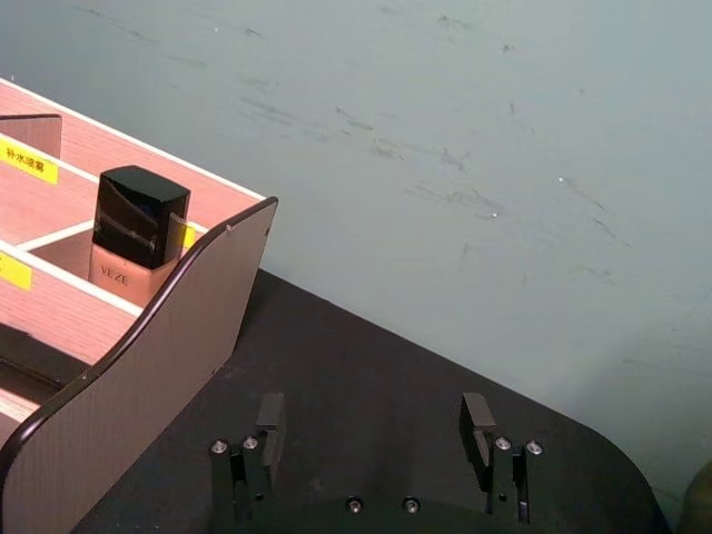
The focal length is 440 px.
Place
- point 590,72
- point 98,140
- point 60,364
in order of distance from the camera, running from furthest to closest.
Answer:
point 590,72 → point 98,140 → point 60,364

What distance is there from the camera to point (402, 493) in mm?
294

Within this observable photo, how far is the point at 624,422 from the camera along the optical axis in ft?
1.457

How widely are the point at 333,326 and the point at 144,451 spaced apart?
212mm

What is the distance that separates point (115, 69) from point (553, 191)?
46.0cm

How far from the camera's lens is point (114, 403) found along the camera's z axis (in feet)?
0.632

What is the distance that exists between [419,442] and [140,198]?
26.3cm

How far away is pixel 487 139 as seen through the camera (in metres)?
0.387

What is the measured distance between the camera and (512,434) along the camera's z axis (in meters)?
0.387

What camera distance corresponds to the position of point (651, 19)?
1.074 feet

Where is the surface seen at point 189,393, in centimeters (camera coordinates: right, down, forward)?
(-10.8, 8.3, 28.8)

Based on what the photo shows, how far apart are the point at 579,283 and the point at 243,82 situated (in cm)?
37.6

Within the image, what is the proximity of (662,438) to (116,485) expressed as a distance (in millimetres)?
490

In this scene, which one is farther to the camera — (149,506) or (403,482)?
(403,482)

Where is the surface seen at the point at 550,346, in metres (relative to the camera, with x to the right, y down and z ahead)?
(0.198, 0.080, 0.438)

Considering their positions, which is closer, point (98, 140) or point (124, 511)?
point (124, 511)

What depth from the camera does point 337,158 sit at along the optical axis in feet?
1.411

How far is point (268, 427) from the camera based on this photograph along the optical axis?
14.4 cm

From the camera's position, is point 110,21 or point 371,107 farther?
point 110,21

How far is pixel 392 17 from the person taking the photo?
373 mm

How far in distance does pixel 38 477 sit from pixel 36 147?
225mm

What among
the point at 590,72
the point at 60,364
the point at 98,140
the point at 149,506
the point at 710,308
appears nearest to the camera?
the point at 60,364

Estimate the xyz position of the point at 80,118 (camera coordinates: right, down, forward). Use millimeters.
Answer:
(-187, -102, 298)
